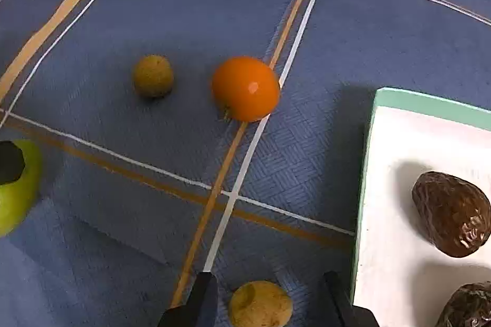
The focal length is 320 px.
1. Sliding a ruler held flat across the picture from its top edge downward, which of the orange @ [246, 87] or the small yellow-brown fruit @ [259, 308] does the ruler reach first?
the orange
2. If the image were rotated by 180 degrees, would the orange @ [246, 87] lie to the left or right of the brownish round fruit @ [153, 75]?
left
3. Taking the top-left corner as the origin, which would have the minimum y pixel coordinate, the small yellow-brown fruit @ [259, 308] or the brownish round fruit @ [153, 75]?
the brownish round fruit
4. In standard pixel coordinates, does the small yellow-brown fruit @ [259, 308] have a smaller x-coordinate than the brownish round fruit @ [153, 75]?
no
